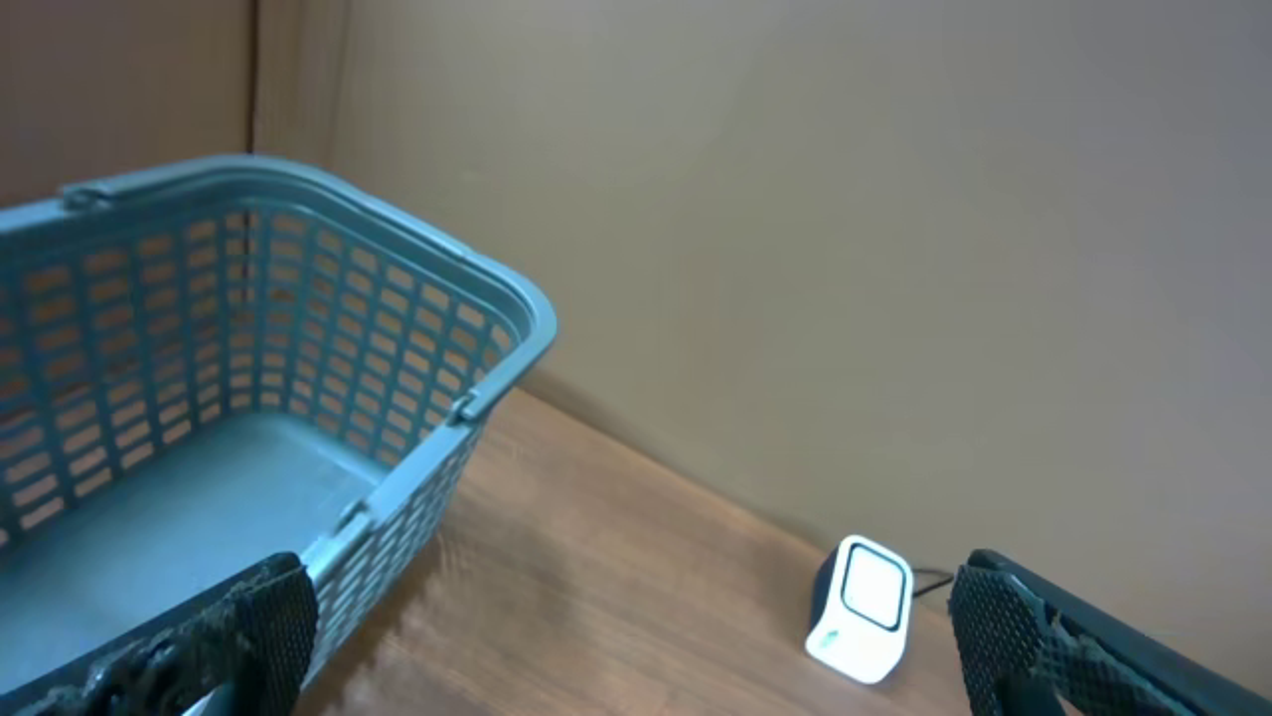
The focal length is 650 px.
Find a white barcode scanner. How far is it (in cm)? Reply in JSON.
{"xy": [863, 587], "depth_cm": 68.3}
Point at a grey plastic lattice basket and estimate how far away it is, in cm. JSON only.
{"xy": [267, 345], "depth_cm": 59.9}
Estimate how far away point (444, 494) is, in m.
0.483
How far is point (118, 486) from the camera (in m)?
0.520
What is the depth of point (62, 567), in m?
0.467
